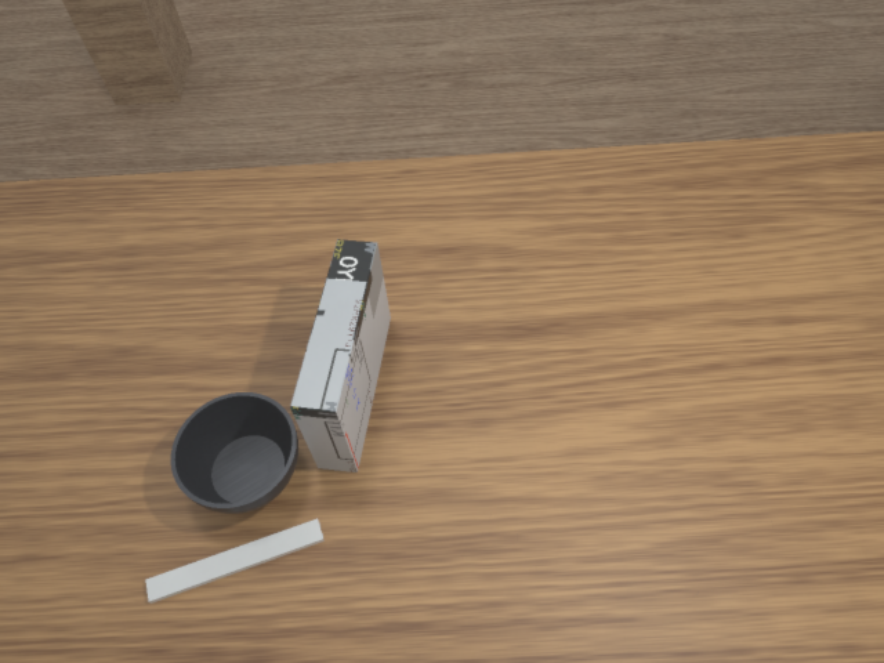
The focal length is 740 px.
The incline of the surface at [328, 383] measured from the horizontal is 0 deg.
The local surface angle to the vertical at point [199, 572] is 90 deg.
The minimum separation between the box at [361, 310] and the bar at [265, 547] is 1.6 inches.
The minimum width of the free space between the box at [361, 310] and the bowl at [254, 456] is 0.3 inches.
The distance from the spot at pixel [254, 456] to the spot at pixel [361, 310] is 5.8 inches.
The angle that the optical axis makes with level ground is 57 deg.
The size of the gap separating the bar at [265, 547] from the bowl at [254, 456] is 0.8 inches.
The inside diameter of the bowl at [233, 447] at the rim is 3.3 inches.
